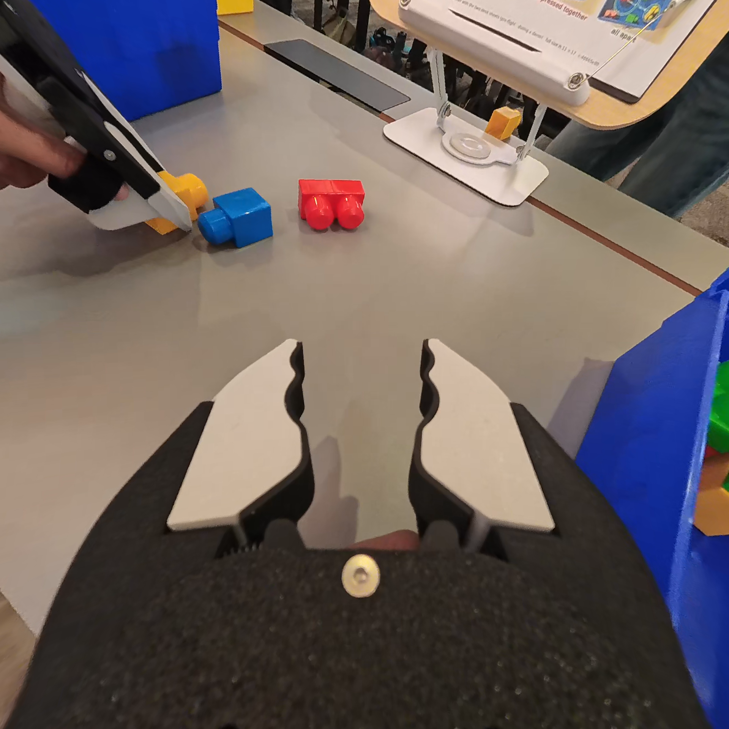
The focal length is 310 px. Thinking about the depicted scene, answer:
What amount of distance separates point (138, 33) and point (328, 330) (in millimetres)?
361

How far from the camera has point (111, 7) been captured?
0.903ft

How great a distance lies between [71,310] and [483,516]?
29.4 cm

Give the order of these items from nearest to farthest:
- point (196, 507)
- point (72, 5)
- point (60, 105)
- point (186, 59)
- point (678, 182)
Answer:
point (196, 507)
point (60, 105)
point (72, 5)
point (186, 59)
point (678, 182)

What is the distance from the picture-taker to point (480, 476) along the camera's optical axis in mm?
69

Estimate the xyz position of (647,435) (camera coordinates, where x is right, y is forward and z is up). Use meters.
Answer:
(0.157, 0.169, -0.039)

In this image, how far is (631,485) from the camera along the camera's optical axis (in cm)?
15.4

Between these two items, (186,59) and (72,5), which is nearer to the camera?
(72,5)

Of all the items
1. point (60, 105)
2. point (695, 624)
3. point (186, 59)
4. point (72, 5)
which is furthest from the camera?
point (186, 59)

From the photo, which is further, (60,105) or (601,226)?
(601,226)

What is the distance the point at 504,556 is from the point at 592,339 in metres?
0.325

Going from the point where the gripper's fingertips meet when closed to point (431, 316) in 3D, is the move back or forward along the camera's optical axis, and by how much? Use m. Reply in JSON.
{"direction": "forward", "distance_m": 0.139}

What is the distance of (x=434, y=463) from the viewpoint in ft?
0.239

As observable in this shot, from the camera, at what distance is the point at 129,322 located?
226mm

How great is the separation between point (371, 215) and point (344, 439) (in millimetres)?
256

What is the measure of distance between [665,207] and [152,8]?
100.5 cm

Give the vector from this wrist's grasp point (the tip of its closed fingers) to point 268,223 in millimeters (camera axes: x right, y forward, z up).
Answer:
(-88, 140, 121)

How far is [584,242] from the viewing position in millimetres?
392

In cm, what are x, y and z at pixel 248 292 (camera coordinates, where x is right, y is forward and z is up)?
(-9.8, 25.9, 6.1)

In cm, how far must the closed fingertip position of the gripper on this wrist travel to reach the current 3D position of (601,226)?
46.4

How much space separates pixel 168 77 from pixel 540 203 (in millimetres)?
486

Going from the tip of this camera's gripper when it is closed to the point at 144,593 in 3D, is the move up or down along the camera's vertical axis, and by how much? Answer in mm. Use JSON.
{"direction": "down", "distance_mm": 47}

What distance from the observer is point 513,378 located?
26.3cm

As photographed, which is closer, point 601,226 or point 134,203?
point 134,203

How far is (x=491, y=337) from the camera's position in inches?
11.11

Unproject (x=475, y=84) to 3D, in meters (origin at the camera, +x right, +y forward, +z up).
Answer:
(0.707, 1.953, 1.788)

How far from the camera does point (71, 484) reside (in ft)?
0.558
